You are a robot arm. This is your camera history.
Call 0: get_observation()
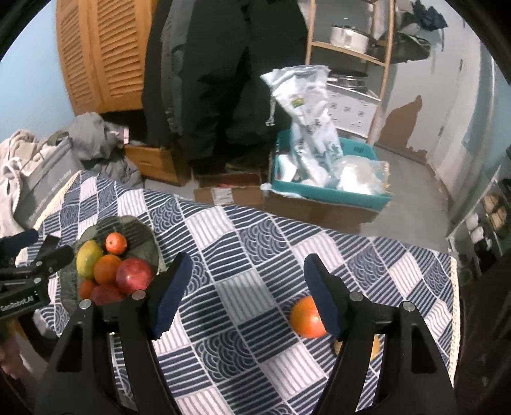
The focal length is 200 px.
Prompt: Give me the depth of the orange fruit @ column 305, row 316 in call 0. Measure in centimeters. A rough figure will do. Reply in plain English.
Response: The depth is 23 cm.

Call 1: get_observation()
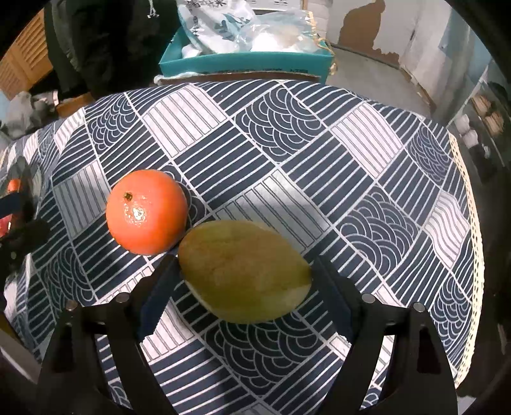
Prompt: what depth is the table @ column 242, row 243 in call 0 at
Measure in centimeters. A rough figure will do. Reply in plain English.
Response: Somewhere near 34 cm.

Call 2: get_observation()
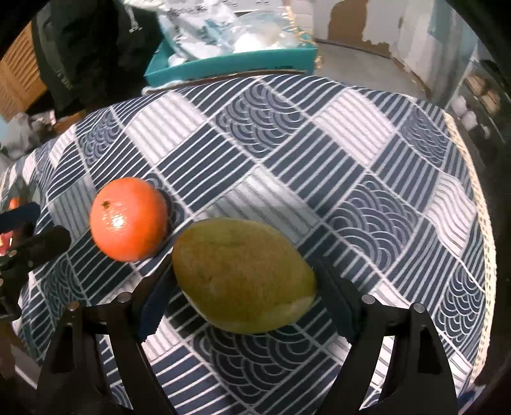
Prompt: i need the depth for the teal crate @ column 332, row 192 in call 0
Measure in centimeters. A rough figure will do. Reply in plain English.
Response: 47 cm from the camera.

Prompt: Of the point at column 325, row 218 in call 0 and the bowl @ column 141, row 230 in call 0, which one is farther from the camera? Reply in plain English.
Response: It's the point at column 325, row 218 in call 0.

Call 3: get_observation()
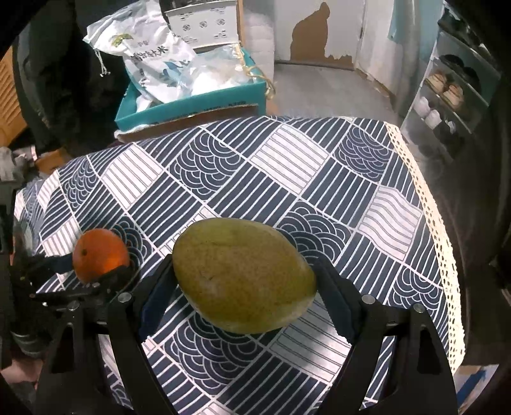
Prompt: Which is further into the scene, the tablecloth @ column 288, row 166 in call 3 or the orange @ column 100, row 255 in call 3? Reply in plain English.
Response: The tablecloth is the more distant one.

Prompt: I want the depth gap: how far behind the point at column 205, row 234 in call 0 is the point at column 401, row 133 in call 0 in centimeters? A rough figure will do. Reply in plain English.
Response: The point at column 401, row 133 in call 0 is 83 cm farther back.

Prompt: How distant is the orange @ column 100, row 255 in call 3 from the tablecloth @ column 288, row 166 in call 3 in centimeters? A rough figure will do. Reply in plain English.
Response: I'd say 22 cm.

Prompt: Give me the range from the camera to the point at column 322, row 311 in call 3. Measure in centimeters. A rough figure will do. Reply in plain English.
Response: Close to 16 cm.

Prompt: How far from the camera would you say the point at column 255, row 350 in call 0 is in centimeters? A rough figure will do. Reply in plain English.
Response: Close to 24 cm.

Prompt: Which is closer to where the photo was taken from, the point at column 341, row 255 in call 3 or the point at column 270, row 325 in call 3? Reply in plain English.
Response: The point at column 270, row 325 in call 3, by the look of it.

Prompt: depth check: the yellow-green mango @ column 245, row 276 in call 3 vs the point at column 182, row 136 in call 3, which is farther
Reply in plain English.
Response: The point at column 182, row 136 in call 3, I'd say.

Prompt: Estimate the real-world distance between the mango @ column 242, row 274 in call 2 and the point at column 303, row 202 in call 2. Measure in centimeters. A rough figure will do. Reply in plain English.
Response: 9 cm

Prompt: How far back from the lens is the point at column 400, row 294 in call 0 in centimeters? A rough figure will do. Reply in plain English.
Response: Close to 27 cm.

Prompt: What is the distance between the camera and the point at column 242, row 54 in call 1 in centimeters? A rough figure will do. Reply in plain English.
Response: Approximately 28 cm.

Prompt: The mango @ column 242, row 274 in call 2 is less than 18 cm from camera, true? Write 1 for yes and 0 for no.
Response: 1

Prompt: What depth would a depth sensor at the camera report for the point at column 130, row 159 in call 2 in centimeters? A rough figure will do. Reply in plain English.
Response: 19 cm.

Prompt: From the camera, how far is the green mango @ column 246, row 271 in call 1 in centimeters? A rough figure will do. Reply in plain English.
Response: 9 cm, roughly.

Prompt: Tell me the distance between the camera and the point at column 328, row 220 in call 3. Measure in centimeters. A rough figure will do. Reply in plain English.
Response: The point at column 328, row 220 in call 3 sits about 20 cm away.

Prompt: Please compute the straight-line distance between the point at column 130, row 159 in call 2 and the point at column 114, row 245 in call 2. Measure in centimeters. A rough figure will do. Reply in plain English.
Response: My estimate is 12 cm.

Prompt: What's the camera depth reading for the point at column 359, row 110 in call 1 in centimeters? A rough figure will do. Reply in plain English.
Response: 18 cm from the camera.

